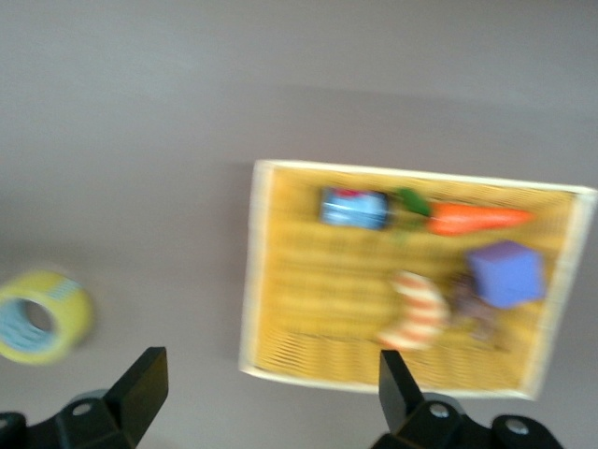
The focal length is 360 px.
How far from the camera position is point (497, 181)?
0.384 m

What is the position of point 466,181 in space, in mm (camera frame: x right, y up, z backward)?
(178, 48, -389)

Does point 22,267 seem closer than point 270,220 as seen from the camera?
No

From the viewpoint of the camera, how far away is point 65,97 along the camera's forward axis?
431 mm

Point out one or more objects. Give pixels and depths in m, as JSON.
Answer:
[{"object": "striped crescent bread", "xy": [418, 310], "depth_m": 0.476}]

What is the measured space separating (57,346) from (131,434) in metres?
0.451

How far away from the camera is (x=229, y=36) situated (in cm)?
41.8

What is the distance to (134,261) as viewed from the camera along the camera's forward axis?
0.482 metres

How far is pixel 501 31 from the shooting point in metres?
0.424

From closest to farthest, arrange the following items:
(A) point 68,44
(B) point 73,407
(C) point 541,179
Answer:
1. (B) point 73,407
2. (A) point 68,44
3. (C) point 541,179

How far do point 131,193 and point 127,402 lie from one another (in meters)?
0.393

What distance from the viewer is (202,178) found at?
1.499ft

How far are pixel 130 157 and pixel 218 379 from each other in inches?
13.09

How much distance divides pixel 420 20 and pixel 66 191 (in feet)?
1.582

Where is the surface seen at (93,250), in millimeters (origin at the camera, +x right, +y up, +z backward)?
(-276, -32, -478)

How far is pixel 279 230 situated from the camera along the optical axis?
0.459m

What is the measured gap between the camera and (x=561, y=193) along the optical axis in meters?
0.411
